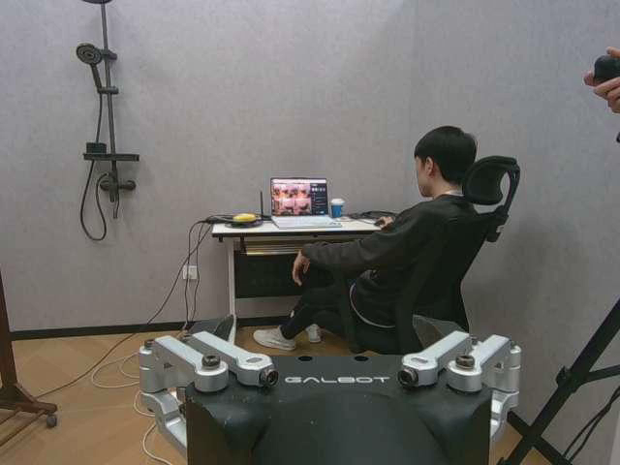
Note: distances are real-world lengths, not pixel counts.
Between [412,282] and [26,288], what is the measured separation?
7.391 feet

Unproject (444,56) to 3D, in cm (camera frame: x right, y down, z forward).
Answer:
(75.2, -97.1, 204.5)

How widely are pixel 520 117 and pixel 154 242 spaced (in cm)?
204.3

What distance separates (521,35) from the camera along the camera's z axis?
4.926 ft

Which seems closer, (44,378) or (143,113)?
(44,378)

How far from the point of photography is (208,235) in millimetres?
2377

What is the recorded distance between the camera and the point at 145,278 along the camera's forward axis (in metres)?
2.365

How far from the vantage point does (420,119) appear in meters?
2.328

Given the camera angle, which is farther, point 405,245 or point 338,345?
point 338,345

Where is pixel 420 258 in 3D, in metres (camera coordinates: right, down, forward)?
(0.378, 0.075, 1.243)

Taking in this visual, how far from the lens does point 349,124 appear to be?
2420 mm

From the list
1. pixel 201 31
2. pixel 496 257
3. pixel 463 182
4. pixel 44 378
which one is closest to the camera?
pixel 463 182

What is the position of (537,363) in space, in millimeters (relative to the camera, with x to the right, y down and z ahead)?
(900, 500, 1462)

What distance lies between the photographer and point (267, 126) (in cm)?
233.0

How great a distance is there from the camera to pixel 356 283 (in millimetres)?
1573

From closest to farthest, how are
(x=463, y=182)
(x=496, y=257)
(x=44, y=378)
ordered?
(x=463, y=182) < (x=496, y=257) < (x=44, y=378)

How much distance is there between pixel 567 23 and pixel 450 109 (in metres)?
0.717

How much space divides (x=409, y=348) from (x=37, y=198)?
2179 millimetres

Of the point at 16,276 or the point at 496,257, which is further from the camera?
the point at 16,276

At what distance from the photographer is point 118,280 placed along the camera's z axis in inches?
92.02

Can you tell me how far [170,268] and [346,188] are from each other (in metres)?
1.239

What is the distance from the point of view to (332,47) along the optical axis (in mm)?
2314

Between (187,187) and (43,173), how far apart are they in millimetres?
801
